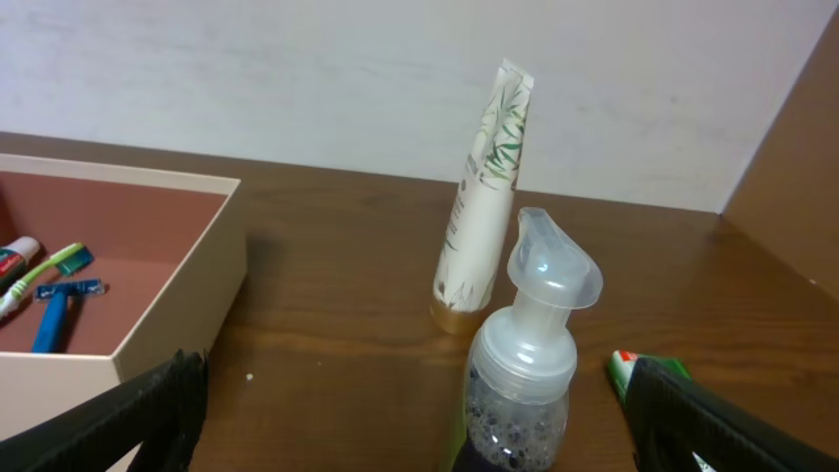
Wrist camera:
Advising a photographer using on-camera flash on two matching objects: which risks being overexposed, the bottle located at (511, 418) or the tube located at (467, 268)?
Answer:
The bottle.
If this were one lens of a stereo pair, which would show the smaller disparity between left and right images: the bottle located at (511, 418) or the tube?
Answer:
The tube.
